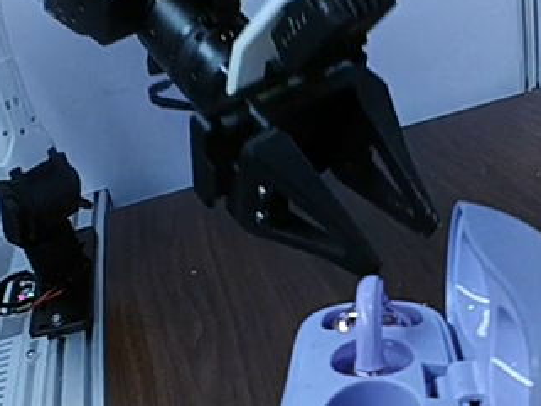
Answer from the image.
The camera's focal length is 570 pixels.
Could you figure out which of the surface at (x=262, y=226) and the surface at (x=41, y=105) is farther away?
the surface at (x=41, y=105)
Distance of the surface at (x=412, y=219) from the lens, in mm?
273 millimetres
Verify: the surface at (x=530, y=101) has smaller depth from the camera than the surface at (x=498, y=216). (Y/N)
N
Distance, the surface at (x=498, y=216) to the surface at (x=262, y=226), in mm?
193 millimetres
what is distance of the surface at (x=393, y=261) to the camera
Give it in mm.
543 millimetres
Looking at this photo, what's the depth of the surface at (x=83, y=41), in mm?
718 millimetres
